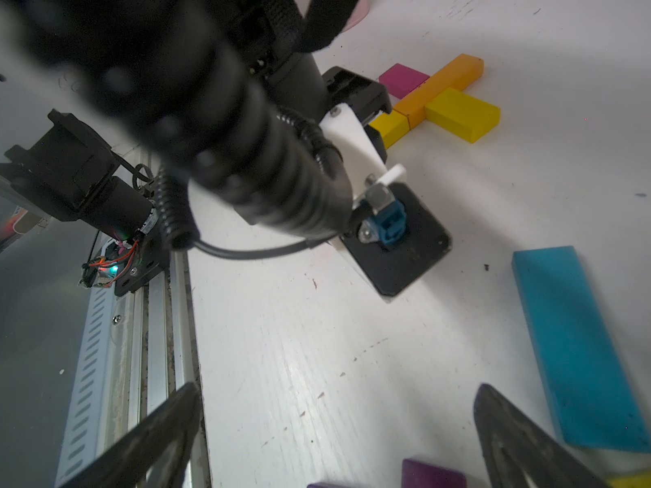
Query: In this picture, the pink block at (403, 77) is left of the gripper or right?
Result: Right.
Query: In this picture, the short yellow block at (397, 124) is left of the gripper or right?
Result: Right.
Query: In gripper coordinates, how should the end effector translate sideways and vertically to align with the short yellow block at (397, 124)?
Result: Right by 6.4 centimetres, up by 6.4 centimetres.
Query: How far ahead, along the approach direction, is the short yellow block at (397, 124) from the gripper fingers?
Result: 22.5 centimetres.
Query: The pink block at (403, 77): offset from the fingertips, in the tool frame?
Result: Right by 7.9 centimetres, up by 10.6 centimetres, forward by 29.0 centimetres.
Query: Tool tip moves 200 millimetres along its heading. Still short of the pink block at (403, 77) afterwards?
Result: Yes.
